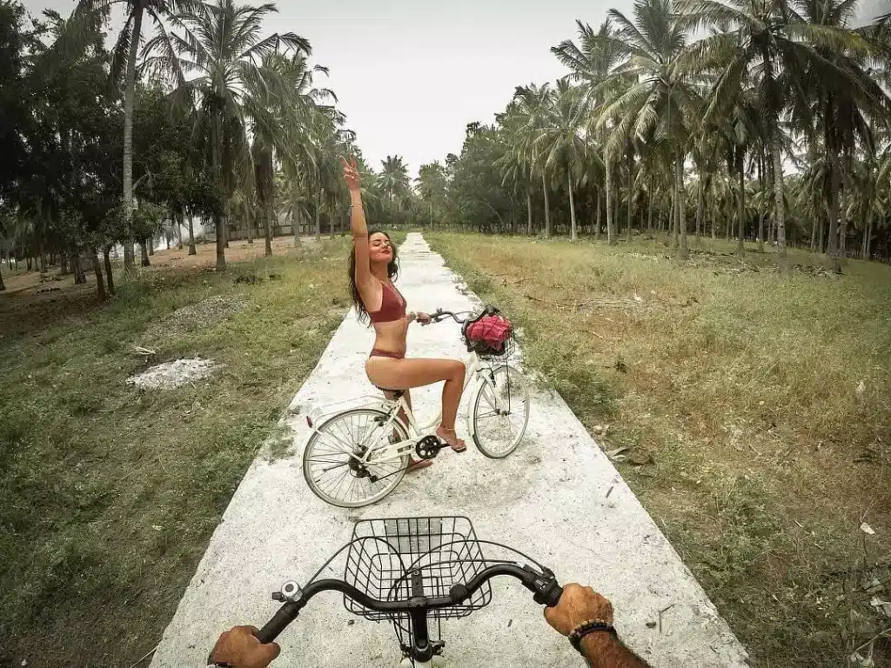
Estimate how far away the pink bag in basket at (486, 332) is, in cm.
361.9
